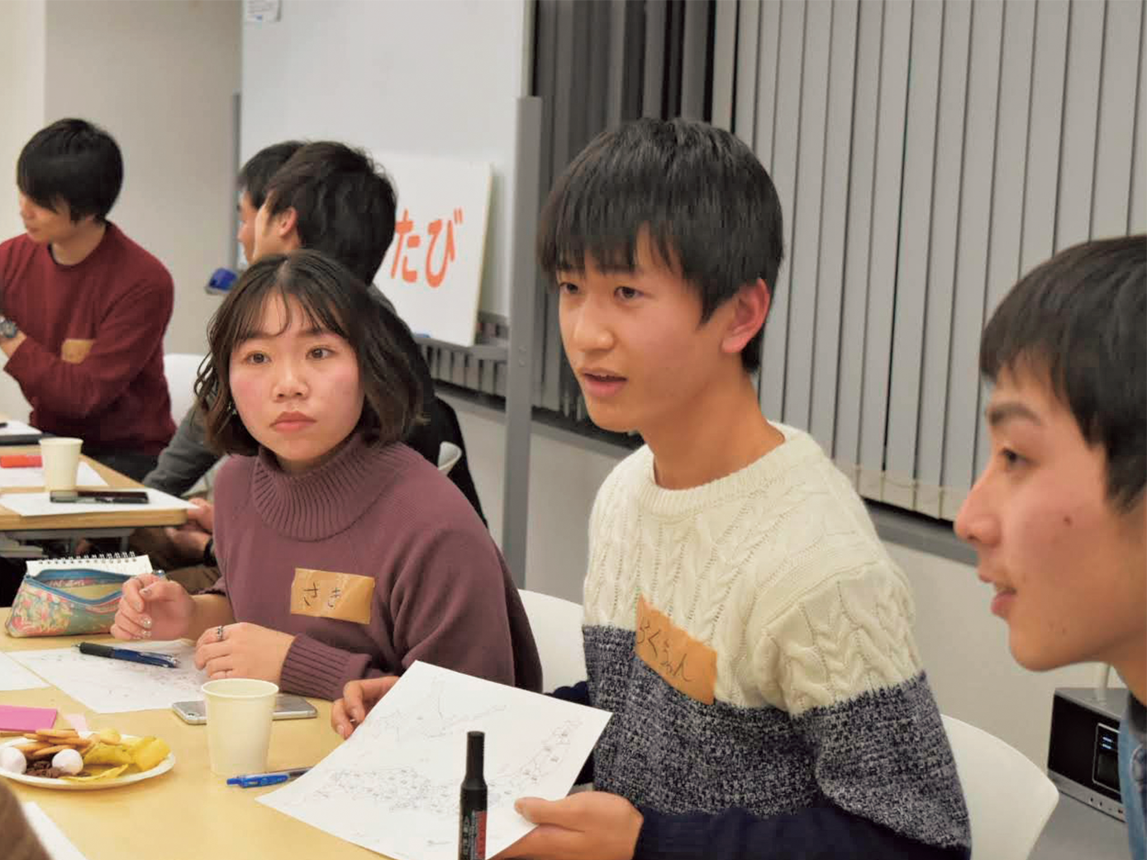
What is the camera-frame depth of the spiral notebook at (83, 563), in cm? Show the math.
Opposite edges: (26, 564), (151, 564)
Actual span across the view ~ 13.7 cm
Span in the image = 151 - 26 = 125 px
Focal length ~ 2940 px
Depth = focal length * actual span / span in the image = 2940 * 13.7 / 125 = 322.2 cm
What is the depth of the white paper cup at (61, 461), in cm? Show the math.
Opposite edges: (60, 437), (60, 491)
Actual span across the view ~ 7.4 cm
Span in the image = 491 - 437 = 54 px
Depth = focal length * actual span / span in the image = 2940 * 7.4 / 54 = 402.9 cm
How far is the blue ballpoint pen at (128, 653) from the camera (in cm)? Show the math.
Opposite edges: (78, 648), (178, 662)
Actual span across the view ~ 10.5 cm
Span in the image = sqrt((178 - 78)**2 + (662 - 648)**2) = 101 px
Depth = focal length * actual span / span in the image = 2940 * 10.5 / 101 = 305.6 cm
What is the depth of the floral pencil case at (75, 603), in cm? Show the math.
Opposite edges: (11, 605), (119, 601)
Actual span across the view ~ 11.5 cm
Span in the image = sqrt((119 - 11)**2 + (605 - 601)**2) = 108 px
Depth = focal length * actual span / span in the image = 2940 * 11.5 / 108 = 313.1 cm
